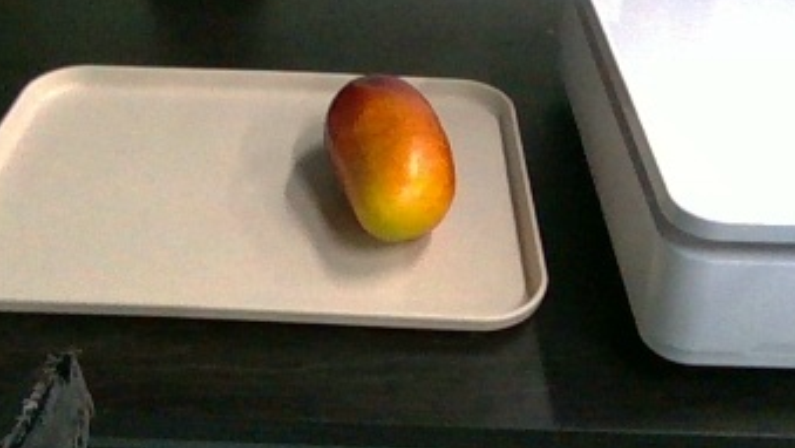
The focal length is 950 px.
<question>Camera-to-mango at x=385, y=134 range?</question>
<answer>466 mm</answer>
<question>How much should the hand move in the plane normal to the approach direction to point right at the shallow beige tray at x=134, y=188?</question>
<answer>Left 139 mm; down 206 mm</answer>
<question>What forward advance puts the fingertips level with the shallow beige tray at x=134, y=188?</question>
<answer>358 mm</answer>
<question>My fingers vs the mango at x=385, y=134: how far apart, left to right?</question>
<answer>Left 3 mm</answer>
